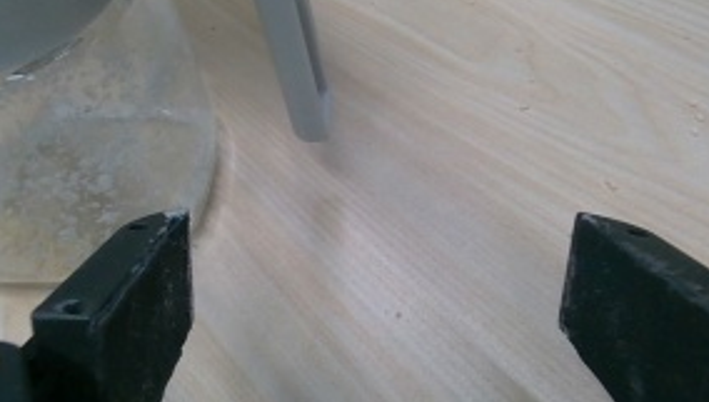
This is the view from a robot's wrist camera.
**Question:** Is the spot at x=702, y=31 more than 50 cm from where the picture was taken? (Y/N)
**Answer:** N.

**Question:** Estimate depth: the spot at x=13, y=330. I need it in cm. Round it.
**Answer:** About 13 cm.

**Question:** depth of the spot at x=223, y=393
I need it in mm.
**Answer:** About 121 mm.

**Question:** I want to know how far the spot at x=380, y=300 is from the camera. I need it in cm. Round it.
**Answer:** About 13 cm.

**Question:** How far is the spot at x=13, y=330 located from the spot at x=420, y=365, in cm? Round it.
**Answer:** About 10 cm.

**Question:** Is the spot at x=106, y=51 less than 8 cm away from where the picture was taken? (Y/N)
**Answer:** N.

